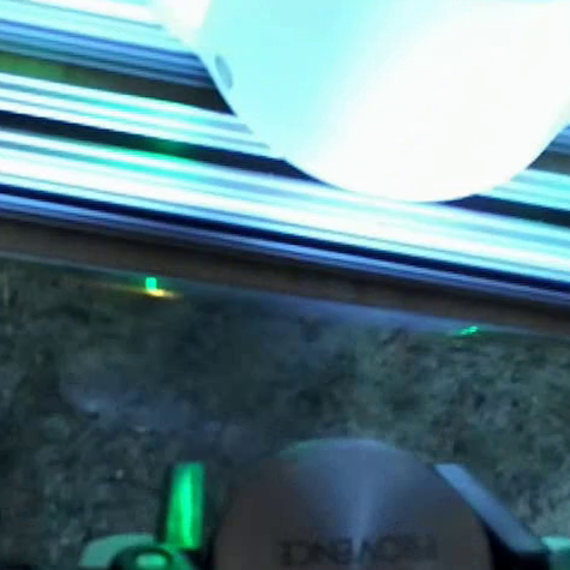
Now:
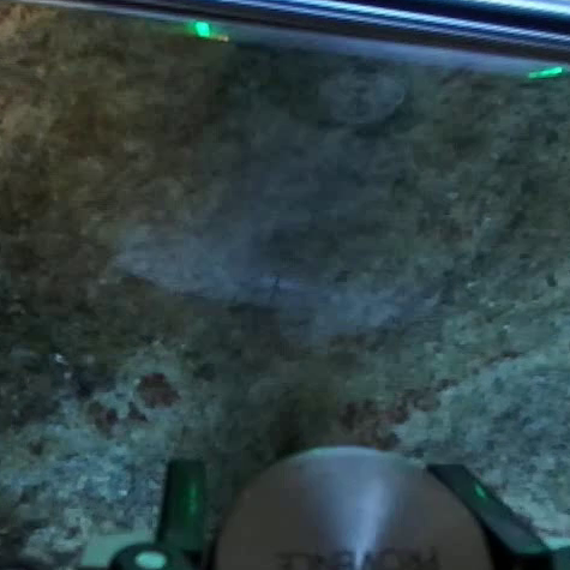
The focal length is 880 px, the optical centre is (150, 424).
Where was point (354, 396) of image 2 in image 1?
out of view
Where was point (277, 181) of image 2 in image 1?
[228, 441]
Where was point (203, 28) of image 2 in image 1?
[160, 289]
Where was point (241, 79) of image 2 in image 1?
[195, 340]
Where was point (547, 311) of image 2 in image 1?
hidden
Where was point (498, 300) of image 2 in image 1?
hidden
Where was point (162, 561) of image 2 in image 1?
on the gripper
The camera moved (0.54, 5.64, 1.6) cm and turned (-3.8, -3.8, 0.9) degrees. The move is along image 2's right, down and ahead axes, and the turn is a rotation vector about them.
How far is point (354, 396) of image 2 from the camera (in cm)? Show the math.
Match in image 1: out of view, so can't triangulate
Depth by eye ≈ 23.5 cm
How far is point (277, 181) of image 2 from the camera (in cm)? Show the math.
Match in image 1: (228, 441)
Lens distortion: small
Without the rotation = (228, 441) rotated by (3.8, 3.8, -0.9) degrees = (287, 381)
Shift in y = 381 − 181 = 200 px
Pixels from centre = 381 − 424 = -43 px
Depth = (focal length × move down − pixels from centre × move ahead) ÷ shift = (880 × 5.64 − (-43) × 1.6) ÷ 200 = (4963.2 − (-68.8)) ÷ 200 = 5032 ÷ 200 = 25.2 cm
